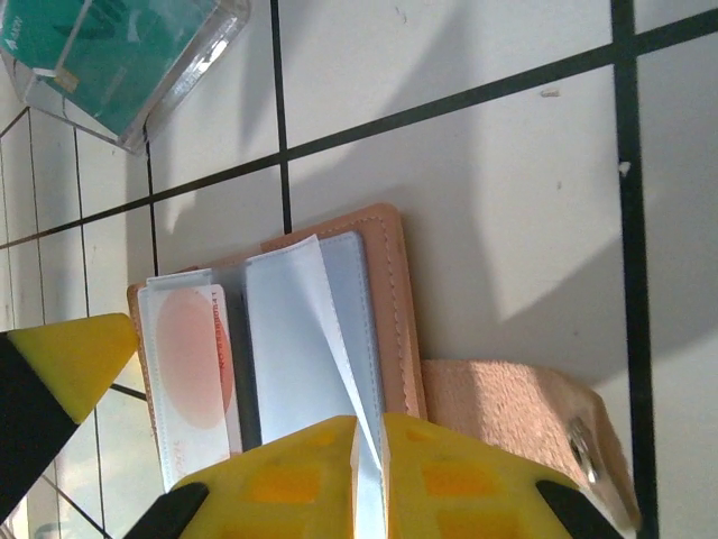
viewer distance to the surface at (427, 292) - 11 centimeters
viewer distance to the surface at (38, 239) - 34 centimeters
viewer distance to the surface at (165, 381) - 18 centimeters
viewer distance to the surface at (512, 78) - 10 centimeters
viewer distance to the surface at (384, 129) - 12 centimeters
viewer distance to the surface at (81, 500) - 31 centimeters
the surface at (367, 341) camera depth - 12 centimeters
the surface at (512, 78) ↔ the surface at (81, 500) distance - 37 centimeters
